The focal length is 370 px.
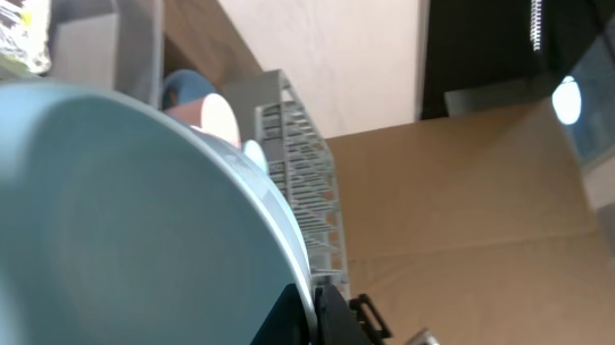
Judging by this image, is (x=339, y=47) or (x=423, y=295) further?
(x=423, y=295)

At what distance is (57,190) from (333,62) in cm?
77.4

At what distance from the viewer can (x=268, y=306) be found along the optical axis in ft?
0.40

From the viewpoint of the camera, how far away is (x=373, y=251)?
1120 millimetres

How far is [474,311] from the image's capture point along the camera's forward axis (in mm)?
1006

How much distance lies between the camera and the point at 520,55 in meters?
0.94

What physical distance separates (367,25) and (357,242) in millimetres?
648

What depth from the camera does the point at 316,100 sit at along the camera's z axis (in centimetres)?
98.5

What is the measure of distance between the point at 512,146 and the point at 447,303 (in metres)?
0.50

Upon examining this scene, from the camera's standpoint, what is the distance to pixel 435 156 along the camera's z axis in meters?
1.15

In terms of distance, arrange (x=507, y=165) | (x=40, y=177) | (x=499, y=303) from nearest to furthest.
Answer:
1. (x=40, y=177)
2. (x=499, y=303)
3. (x=507, y=165)

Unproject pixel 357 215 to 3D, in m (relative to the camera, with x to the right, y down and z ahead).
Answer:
(0.157, 0.134, 1.162)

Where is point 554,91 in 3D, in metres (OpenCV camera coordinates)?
(0.757, -0.250, 1.123)

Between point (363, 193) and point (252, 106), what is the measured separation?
0.67m

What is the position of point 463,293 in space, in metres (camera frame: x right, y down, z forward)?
(0.435, 0.338, 1.027)

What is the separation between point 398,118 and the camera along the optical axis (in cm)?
115.4

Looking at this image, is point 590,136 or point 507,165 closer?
point 507,165

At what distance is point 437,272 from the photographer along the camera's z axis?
1.06m

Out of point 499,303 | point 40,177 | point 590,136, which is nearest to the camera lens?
point 40,177

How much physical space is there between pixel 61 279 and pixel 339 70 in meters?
0.81

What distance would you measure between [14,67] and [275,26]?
0.60 metres

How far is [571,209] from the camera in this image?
1021mm

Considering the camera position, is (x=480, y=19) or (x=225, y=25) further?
(x=480, y=19)
